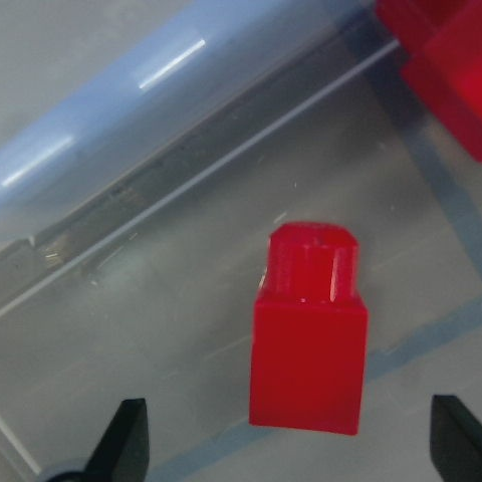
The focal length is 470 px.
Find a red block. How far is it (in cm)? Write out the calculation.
Location: (311, 315)
Edge pixels: (304, 428), (316, 223)
Apparent span = sqrt((316 - 304)^2 + (428 - 223)^2) = 205 px
Physical span ≈ 5.8 cm
Depth = focal length * physical span / apparent span = 470 * 5.8 / 205 = 13.3 cm
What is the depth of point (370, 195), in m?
0.153
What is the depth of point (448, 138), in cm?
14.8
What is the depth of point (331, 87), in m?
0.148
